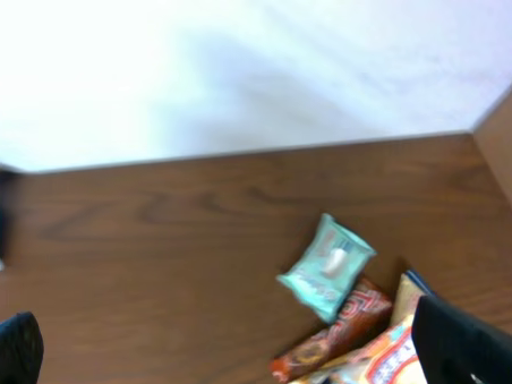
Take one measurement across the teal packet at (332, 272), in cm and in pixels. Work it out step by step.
Physical span ≈ 7.5 cm
Edges: (305, 252), (352, 286)
Span in pixels = √((352 - 305)² + (286 - 252)²) = 58 px
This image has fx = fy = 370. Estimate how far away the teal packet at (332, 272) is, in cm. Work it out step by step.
Distance = focal length · physical span / span in pixels = 370 · 7.5 / 58 = 47.8 cm
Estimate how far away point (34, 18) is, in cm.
35.2
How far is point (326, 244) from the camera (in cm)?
49.7
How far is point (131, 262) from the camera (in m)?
0.52
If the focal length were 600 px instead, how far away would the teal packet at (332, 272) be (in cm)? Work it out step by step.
Distance = focal length · physical span / span in pixels = 600 · 7.5 / 58 = 77.6 cm
